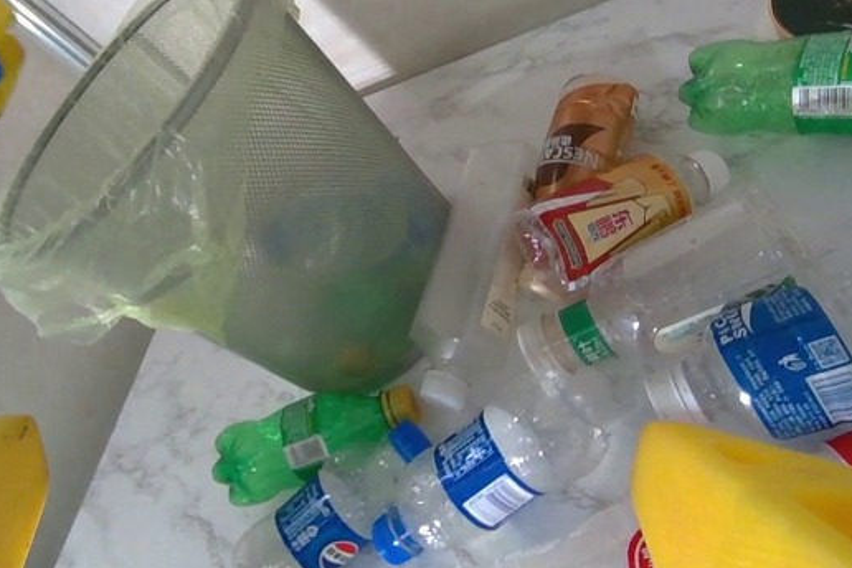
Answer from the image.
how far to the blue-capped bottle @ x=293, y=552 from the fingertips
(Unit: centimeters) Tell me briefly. I'd put it at 37.9 cm.
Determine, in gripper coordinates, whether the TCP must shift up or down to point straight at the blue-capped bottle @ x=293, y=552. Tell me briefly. Shift down.
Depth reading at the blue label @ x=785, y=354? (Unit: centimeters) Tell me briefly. About 29.2 cm.
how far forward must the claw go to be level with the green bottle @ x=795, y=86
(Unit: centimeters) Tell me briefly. That'd be 30.1 cm.
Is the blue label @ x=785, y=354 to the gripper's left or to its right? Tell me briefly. I'm going with right.
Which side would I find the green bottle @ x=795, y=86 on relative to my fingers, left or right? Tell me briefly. From what I can see, right.
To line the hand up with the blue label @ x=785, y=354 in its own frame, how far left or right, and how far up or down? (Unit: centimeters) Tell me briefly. You'd move 20.2 cm to the right and 11.2 cm down.
